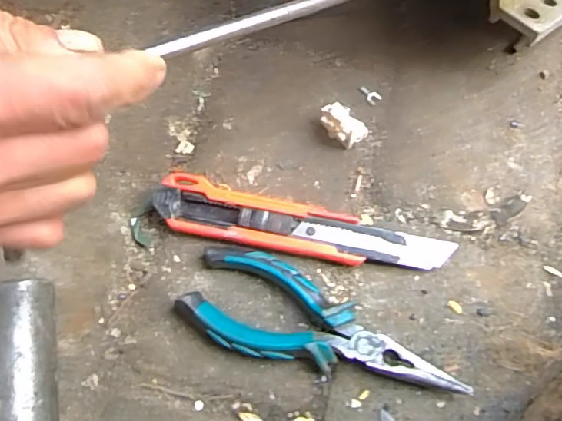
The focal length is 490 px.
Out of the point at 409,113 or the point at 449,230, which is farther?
the point at 409,113

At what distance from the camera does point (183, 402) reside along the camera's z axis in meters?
0.28

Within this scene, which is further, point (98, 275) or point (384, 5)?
point (384, 5)

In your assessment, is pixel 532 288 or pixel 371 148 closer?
pixel 532 288

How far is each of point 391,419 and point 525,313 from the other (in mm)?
100

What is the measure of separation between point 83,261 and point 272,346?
0.430 ft

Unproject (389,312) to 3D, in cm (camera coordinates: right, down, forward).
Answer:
(6.4, 6.0, 29.1)

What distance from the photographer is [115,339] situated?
291 mm

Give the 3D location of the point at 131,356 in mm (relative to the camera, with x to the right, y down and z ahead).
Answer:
(-87, 85, 286)

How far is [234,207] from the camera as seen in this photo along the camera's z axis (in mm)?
306

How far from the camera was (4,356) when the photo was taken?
24.9 centimetres

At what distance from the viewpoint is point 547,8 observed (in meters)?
0.33

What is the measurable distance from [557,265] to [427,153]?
10.5cm

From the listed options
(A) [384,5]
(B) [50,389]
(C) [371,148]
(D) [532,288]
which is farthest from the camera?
(A) [384,5]

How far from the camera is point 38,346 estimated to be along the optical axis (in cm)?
25.8

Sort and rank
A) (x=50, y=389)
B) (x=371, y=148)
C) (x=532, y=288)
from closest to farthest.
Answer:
1. (x=50, y=389)
2. (x=532, y=288)
3. (x=371, y=148)

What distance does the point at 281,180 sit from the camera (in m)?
0.33

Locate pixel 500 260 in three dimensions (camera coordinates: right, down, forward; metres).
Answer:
(0.134, 0.031, 0.301)

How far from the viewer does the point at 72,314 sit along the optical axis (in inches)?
11.62

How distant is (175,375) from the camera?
281 mm

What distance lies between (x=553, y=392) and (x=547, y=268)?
74 mm

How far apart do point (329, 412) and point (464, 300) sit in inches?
4.01

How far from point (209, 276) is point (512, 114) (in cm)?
23.3
